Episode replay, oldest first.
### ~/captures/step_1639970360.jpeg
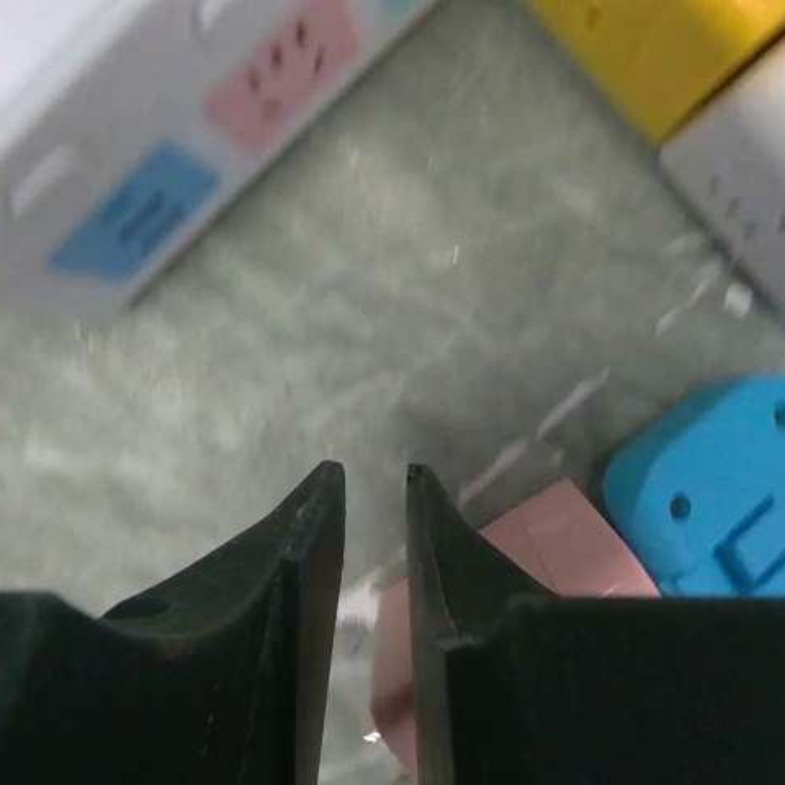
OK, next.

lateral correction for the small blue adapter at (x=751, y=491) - right
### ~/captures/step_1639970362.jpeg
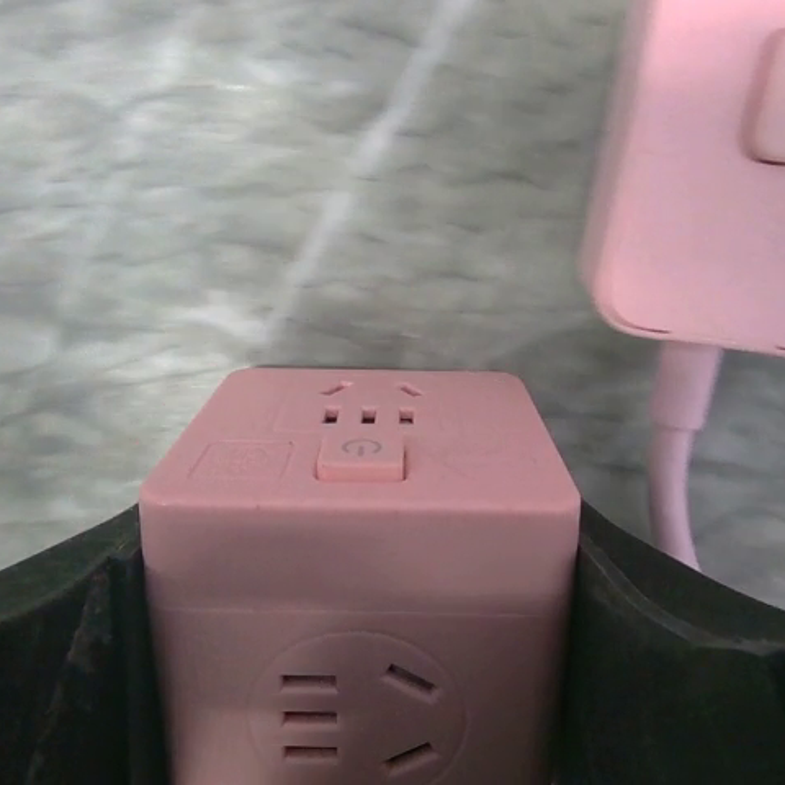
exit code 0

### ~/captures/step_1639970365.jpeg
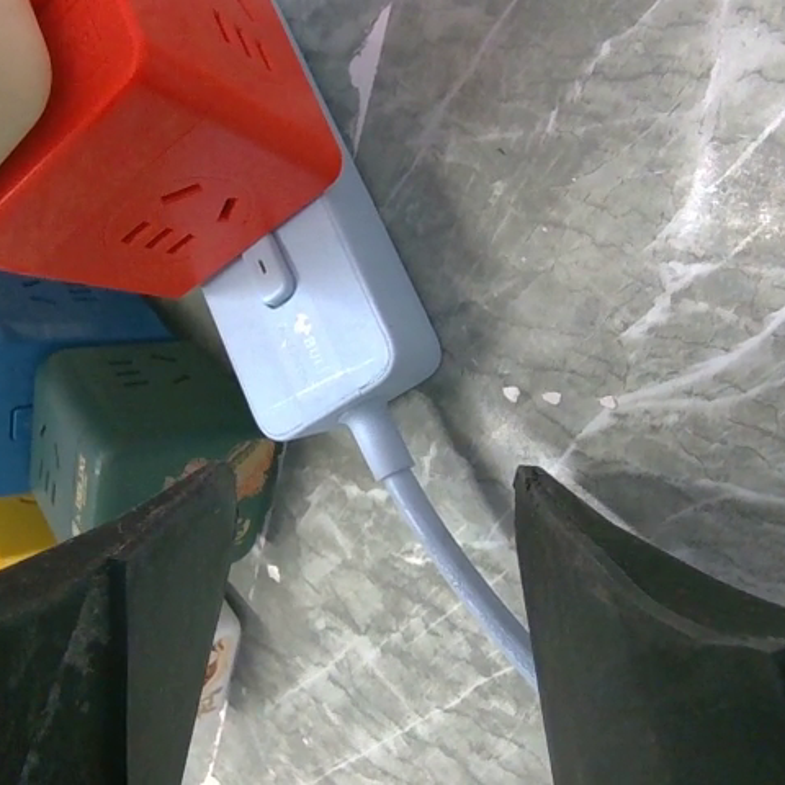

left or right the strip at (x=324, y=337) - left
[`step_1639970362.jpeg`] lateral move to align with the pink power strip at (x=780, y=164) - right 6.2 cm
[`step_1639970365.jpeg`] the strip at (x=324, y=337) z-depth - 16.2 cm
